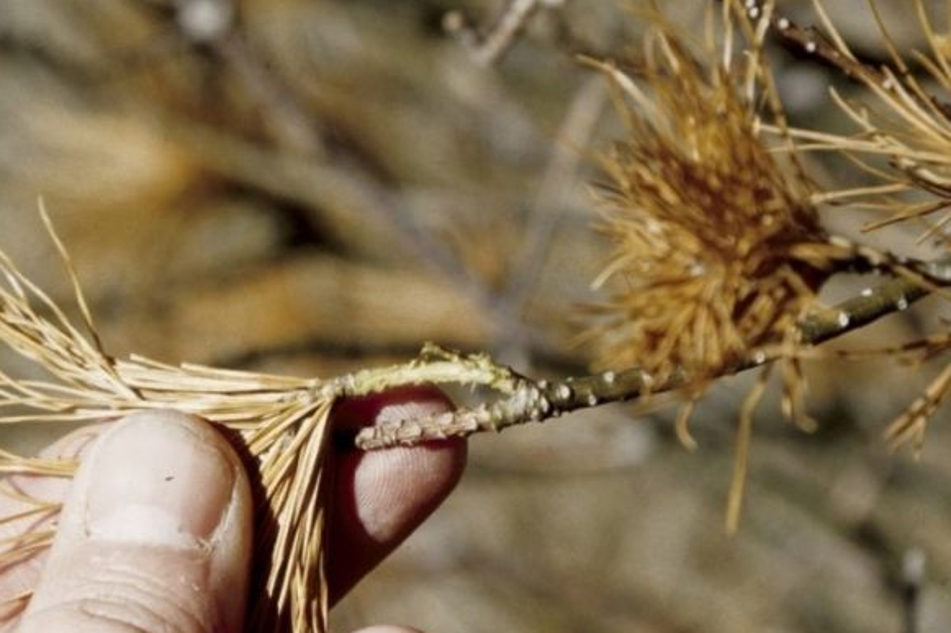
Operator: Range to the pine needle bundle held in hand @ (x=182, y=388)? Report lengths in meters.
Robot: 0.189 meters.
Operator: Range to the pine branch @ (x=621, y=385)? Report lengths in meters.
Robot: 0.156 meters.
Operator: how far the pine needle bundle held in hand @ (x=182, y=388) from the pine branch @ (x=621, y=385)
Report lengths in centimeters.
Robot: 5.7 centimeters.
